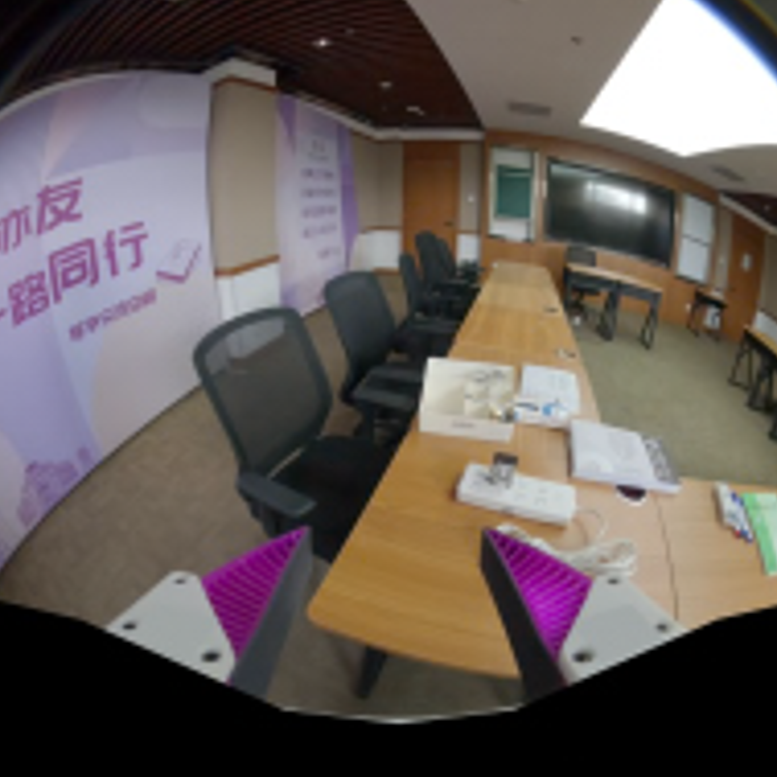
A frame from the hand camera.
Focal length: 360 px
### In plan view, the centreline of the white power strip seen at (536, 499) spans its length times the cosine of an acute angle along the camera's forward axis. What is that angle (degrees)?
69

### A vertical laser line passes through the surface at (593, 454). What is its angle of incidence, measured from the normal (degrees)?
1

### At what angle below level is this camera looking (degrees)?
29

